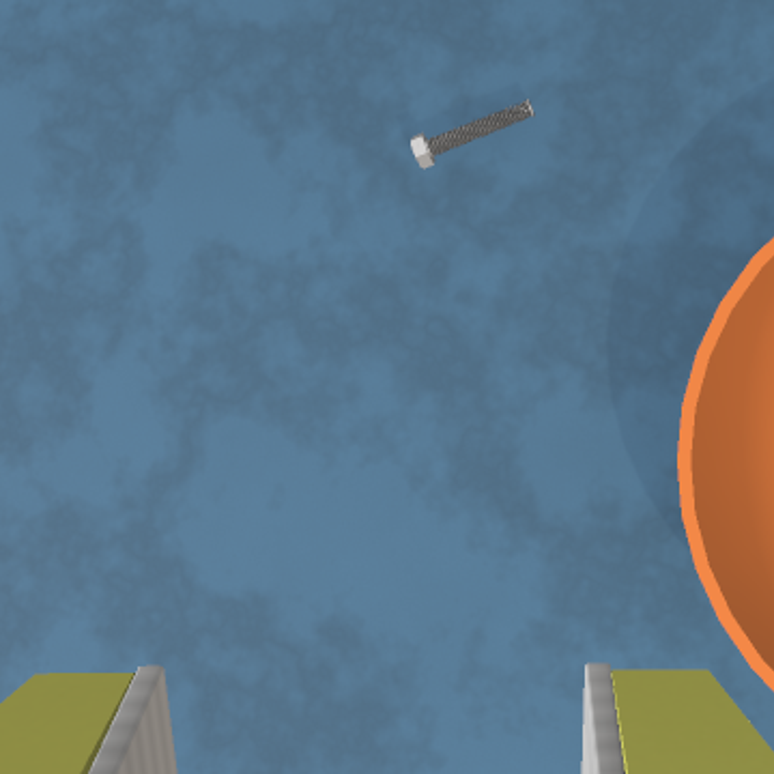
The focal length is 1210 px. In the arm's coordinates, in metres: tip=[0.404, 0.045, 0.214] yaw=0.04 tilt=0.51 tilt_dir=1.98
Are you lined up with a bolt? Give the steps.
Bolt: pixel (467, 132)
Going straight down, the gripper lands at: (625, 567)
Offset right in the image ~ -0.039 m
Offset up in the image ~ 0.109 m
Image right, in the arm's axes = (cos(yaw), sin(yaw)) = (cos(0.04), sin(0.04)) = (0.999, 0.040)
Image up, in the arm's axes = (-sin(yaw), cos(yaw)) = (-0.040, 0.999)
Move = offset right * image right + offset up * image up = -0.039 * (0.999, 0.040) + 0.109 * (-0.040, 0.999) = (-0.043, 0.107) m
Target = tip + move = (0.404, 0.045) + (-0.043, 0.107) = (0.361, 0.152) m
Length of the move = sqrt((-0.043)**2 + 0.107**2) = 0.115 m
Lined up (within 0.02 m)? 0.115 >= 0.02, so no
